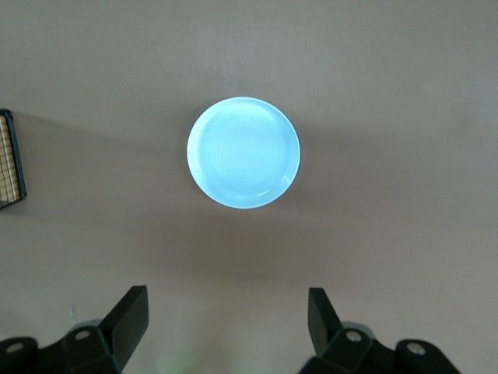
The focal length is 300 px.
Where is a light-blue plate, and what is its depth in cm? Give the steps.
Position in the image: (243, 147)
Opposite edges: (187, 153), (299, 153)
Size in the image = 299 - 187 = 112 px
Actual size ~ 18.5 cm
Distance = focal length * actual size / size in the image = 300 * 18.5 / 112 = 49.6 cm
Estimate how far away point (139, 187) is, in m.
0.54
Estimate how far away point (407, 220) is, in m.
0.54
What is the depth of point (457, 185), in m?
0.52
